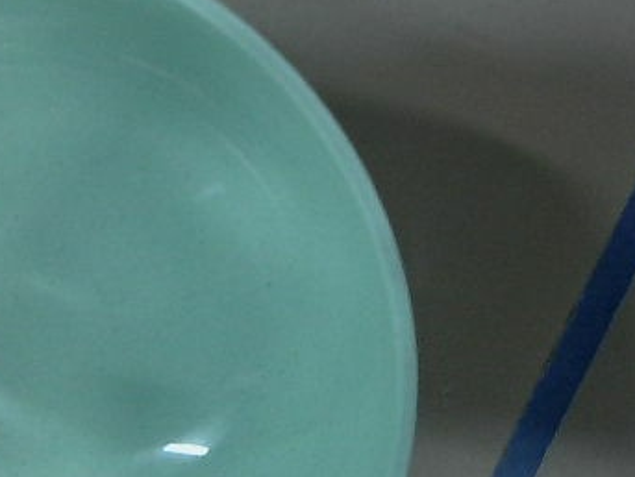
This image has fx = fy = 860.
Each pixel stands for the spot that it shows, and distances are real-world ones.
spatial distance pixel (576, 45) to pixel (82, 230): 12.1 cm
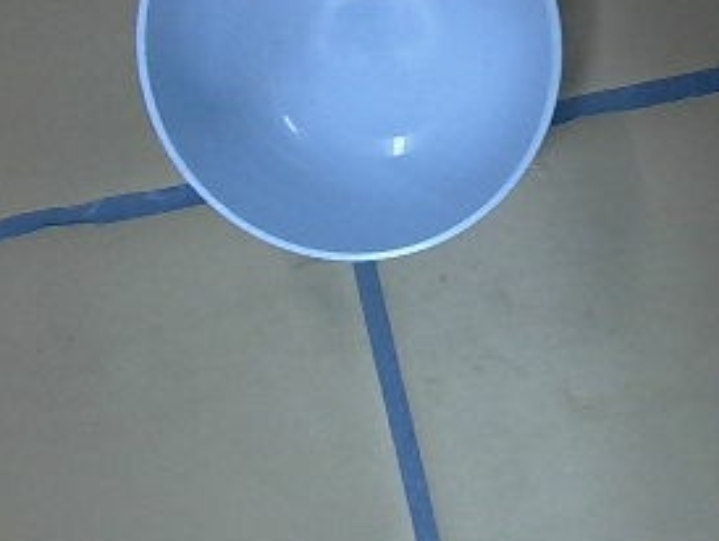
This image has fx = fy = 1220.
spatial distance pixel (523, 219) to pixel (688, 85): 8.7 cm
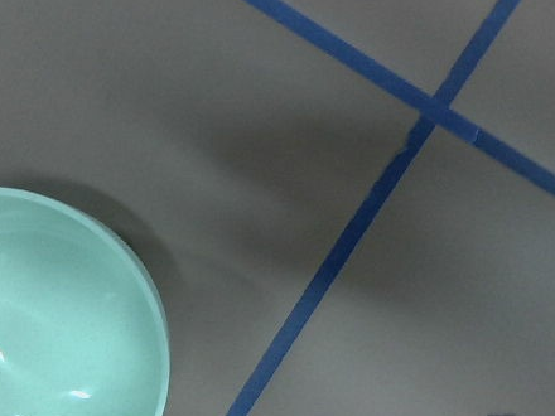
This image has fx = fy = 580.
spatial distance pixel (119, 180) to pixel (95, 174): 1.3 cm
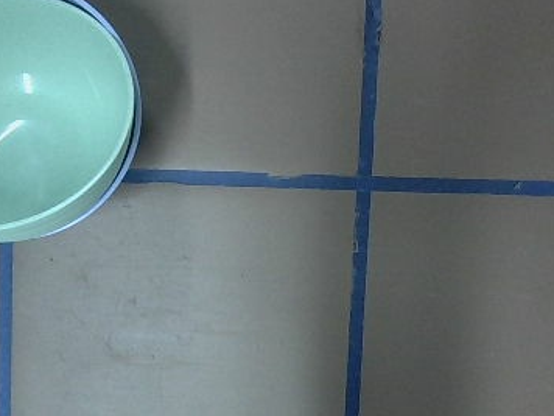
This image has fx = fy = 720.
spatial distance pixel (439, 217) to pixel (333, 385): 13.5 cm
